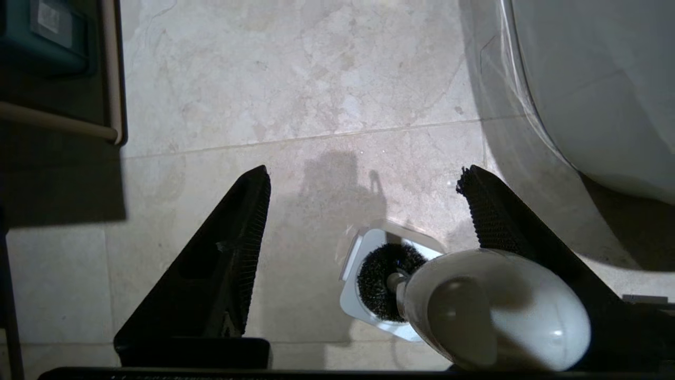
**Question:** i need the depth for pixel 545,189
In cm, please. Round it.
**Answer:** 46 cm

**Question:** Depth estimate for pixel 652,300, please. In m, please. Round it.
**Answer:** 0.44 m

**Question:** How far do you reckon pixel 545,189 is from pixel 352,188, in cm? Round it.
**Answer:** 26 cm

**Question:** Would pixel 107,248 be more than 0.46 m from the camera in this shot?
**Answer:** yep

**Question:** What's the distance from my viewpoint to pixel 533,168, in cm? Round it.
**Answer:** 46 cm

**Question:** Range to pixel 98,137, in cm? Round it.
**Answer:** 53 cm

